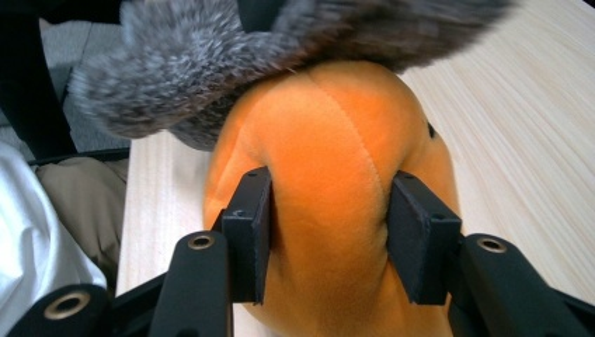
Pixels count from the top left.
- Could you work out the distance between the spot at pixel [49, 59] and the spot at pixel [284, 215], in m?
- 1.65m
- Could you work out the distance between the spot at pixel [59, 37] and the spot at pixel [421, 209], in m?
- 1.80m
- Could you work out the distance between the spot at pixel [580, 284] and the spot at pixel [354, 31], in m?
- 0.23m
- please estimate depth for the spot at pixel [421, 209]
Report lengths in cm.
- 7cm
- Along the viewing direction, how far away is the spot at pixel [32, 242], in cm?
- 24cm
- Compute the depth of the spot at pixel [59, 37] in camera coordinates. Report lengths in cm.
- 136cm
